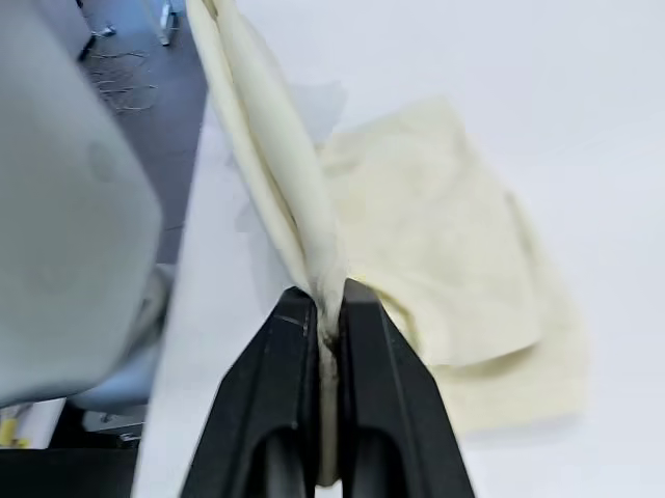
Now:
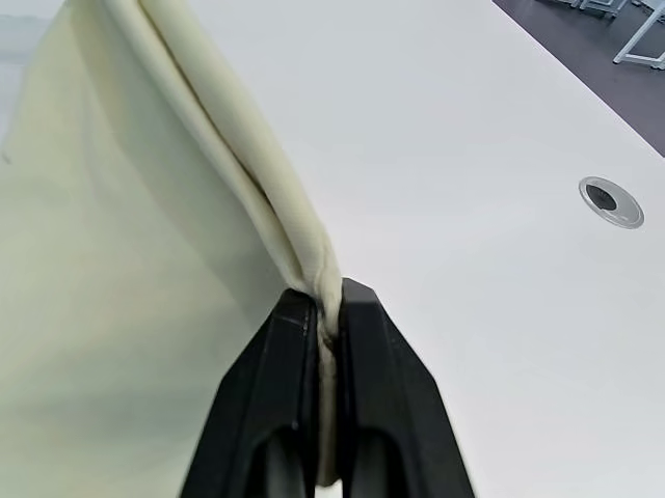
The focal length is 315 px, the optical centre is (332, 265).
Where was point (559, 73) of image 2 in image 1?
out of view
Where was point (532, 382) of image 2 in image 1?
out of view
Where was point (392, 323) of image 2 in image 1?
on the gripper
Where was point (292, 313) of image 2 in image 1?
on the gripper
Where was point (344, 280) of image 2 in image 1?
on the gripper
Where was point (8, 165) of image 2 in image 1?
[323, 170]
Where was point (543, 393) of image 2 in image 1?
out of view
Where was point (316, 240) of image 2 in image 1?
moved
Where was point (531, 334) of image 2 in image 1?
out of view
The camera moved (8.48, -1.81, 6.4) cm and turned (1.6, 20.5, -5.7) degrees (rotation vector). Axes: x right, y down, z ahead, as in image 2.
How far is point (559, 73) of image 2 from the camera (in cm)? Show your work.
Match in image 1: out of view, so can't triangulate
Depth by eye ≈ 40.4 cm
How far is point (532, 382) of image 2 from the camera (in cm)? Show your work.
Match in image 1: out of view, so can't triangulate
Depth by eye ≈ 17.8 cm
